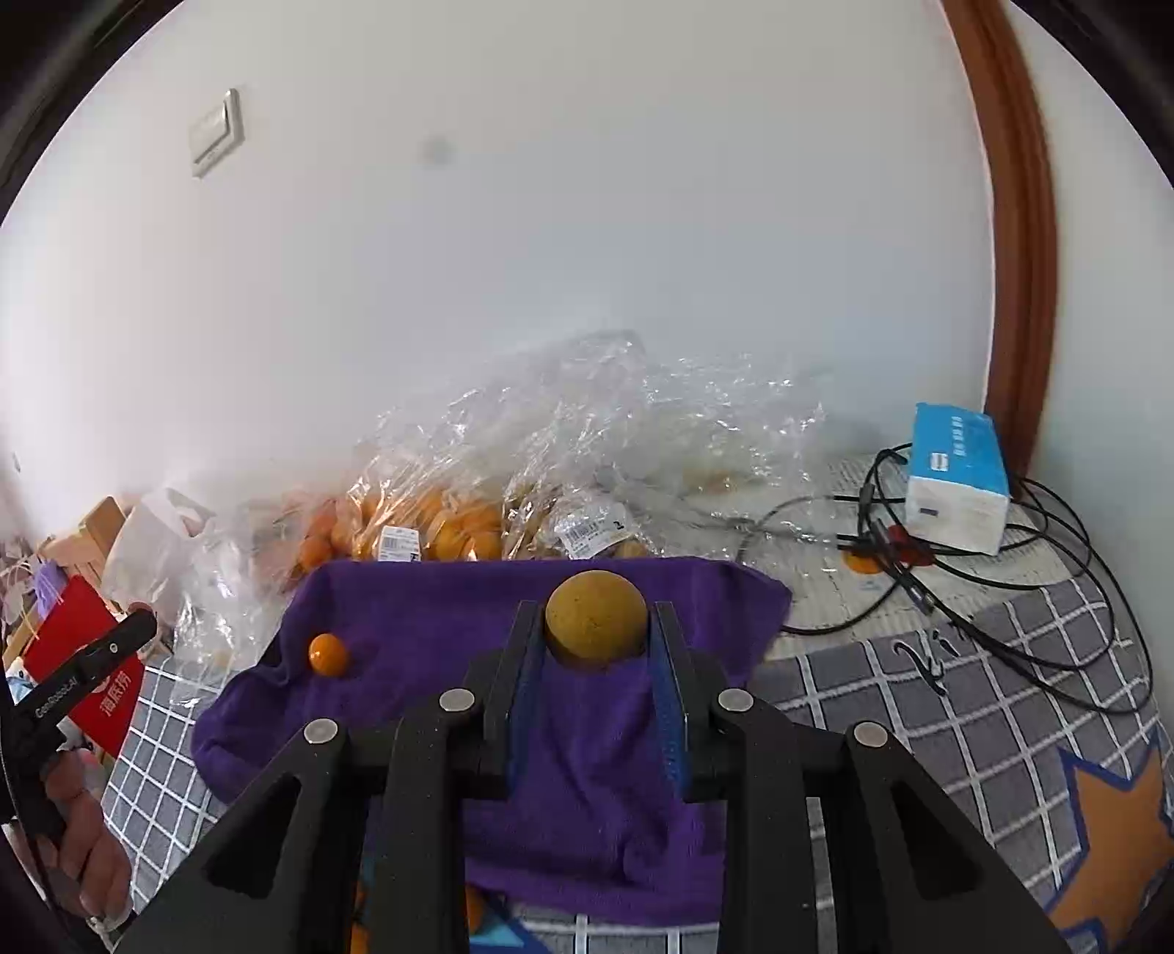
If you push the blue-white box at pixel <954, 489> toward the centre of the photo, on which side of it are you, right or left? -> Right
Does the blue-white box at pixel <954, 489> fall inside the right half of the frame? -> Yes
